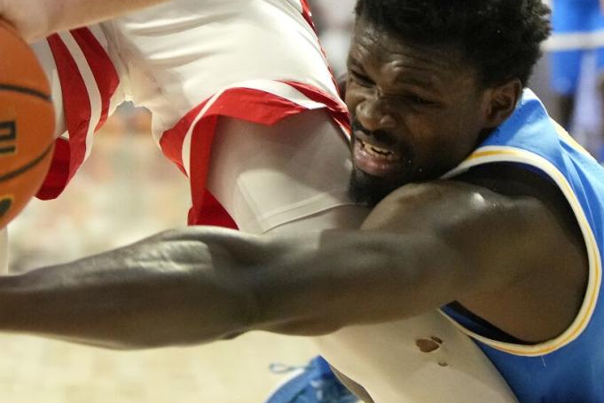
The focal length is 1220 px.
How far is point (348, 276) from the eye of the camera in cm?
148

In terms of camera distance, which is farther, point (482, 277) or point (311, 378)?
point (311, 378)

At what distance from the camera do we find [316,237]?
1526 mm

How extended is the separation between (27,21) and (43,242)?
448cm

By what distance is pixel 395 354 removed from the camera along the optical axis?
5.81 ft

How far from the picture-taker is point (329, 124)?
1862mm

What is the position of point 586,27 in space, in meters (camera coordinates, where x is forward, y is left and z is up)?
(7.79, -1.81, 1.10)

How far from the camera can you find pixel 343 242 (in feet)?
4.96

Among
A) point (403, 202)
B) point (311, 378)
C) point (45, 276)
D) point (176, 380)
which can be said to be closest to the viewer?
point (45, 276)

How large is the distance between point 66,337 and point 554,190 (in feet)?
2.53

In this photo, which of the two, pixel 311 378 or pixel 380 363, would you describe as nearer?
pixel 380 363

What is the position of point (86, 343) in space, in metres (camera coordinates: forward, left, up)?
(1.38, 0.24, -0.16)

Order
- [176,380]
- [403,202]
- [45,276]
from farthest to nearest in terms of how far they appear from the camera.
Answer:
[176,380] > [403,202] > [45,276]

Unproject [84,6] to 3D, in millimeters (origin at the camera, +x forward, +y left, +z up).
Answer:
(1476, 266, 238)

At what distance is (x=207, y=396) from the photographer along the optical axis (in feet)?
11.5

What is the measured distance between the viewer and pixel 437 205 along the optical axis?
1.61 m

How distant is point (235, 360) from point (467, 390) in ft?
7.14

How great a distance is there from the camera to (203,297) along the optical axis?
1.39 meters

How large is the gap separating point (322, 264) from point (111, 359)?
2540mm

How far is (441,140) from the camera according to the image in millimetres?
1798

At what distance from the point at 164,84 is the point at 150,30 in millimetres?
94

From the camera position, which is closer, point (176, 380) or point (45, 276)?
point (45, 276)

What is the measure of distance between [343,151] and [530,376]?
0.47 meters
